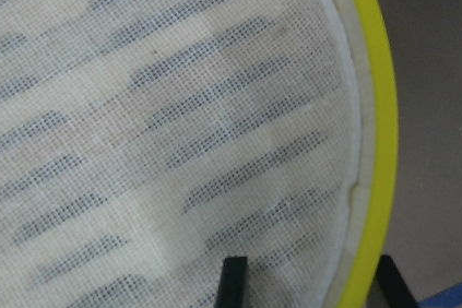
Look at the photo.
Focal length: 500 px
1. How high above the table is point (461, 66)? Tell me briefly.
Point (461, 66) is 0 mm above the table.
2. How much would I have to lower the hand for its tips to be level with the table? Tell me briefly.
The fingertips are 83 mm off the table.
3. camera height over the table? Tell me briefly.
The lens's height over the table is 243 mm.
